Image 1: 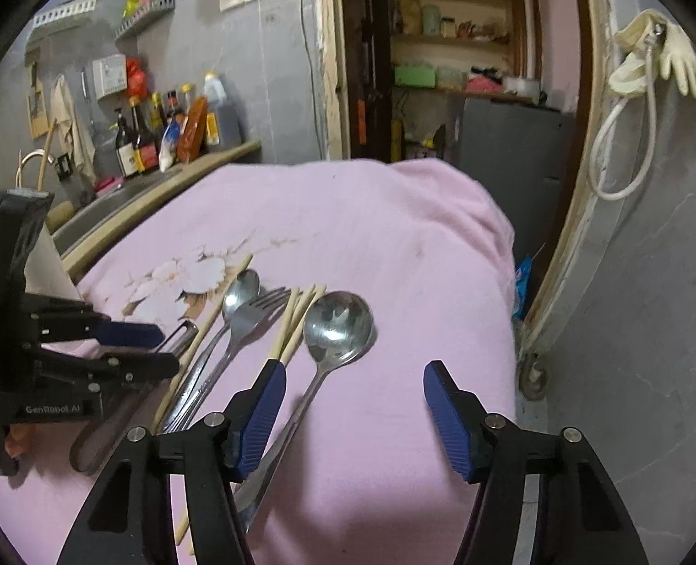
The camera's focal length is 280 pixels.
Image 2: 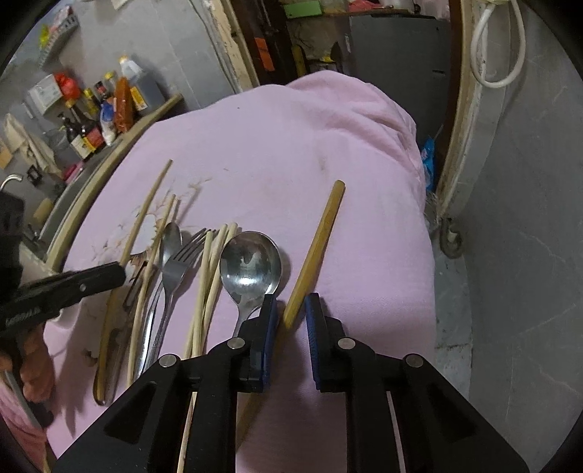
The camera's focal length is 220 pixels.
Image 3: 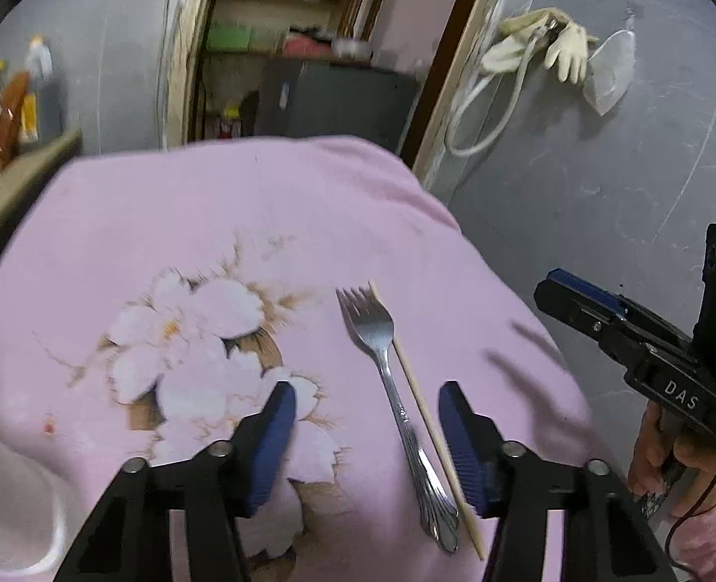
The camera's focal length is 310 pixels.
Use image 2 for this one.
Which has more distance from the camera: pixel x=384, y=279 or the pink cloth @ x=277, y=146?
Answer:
the pink cloth @ x=277, y=146
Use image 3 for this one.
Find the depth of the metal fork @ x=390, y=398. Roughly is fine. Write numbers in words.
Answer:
one hundred sixty-four millimetres
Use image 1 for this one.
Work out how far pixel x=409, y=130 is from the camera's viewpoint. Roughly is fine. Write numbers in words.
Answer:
one thousand seven hundred twenty-seven millimetres
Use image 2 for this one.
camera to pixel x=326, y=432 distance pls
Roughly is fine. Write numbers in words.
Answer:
eighty-one millimetres
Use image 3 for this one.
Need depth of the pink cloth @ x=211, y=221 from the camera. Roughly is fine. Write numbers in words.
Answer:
two hundred thirty-four millimetres
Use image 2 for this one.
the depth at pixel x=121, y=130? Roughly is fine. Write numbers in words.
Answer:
five hundred thirty-three millimetres
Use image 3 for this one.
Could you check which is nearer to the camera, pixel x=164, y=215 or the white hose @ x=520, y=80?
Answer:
pixel x=164, y=215
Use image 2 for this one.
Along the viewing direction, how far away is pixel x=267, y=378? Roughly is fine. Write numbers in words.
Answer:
seventy millimetres
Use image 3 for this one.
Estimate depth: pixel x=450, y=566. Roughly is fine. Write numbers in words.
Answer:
ninety-eight millimetres
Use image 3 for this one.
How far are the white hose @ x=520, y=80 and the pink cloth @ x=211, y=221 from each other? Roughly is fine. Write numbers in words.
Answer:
seven hundred ninety millimetres
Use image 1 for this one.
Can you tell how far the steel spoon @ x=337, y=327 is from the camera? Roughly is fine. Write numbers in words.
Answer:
one hundred sixty millimetres
